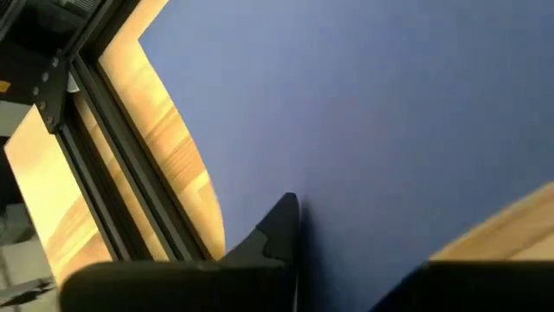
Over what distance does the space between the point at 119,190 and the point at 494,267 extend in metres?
0.276

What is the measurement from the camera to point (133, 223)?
0.790 ft

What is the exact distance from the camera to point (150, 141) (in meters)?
0.246

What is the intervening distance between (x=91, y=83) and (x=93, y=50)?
0.041 meters

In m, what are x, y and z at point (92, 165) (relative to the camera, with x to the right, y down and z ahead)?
(-0.172, 0.006, 0.255)

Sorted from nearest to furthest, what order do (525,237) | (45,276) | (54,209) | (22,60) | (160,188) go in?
(525,237) < (160,188) < (54,209) < (22,60) < (45,276)

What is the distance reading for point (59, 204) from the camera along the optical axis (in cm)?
29.1

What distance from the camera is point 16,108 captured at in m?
0.752

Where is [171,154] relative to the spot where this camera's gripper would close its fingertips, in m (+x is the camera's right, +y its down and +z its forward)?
(-0.101, -0.022, 0.126)

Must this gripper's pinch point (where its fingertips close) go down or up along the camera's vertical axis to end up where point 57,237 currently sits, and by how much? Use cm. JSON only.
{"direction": "down", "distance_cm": 6.3}

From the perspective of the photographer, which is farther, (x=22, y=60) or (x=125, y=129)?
(x=22, y=60)

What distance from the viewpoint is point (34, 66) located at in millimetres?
681

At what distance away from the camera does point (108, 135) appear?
24.0 centimetres

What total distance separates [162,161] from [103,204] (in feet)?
0.210

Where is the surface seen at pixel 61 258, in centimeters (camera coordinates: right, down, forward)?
(-22.4, 10.3, 28.6)

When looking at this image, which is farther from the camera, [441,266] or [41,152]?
[41,152]

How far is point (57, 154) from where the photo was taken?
0.963 feet

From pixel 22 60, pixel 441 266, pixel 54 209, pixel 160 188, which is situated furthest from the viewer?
pixel 22 60

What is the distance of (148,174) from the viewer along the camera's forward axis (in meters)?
0.230

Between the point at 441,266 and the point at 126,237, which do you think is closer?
the point at 441,266

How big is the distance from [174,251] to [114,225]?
6.6 centimetres

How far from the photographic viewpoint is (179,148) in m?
0.233

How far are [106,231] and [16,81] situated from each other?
0.723 metres

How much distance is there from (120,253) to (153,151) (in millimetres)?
89

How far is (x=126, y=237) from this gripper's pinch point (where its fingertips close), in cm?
19.2

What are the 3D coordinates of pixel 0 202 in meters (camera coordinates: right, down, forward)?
(-1.513, 0.239, 1.509)

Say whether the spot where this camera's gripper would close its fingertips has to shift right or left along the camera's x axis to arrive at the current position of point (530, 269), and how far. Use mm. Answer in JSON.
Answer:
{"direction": "right", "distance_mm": 21}
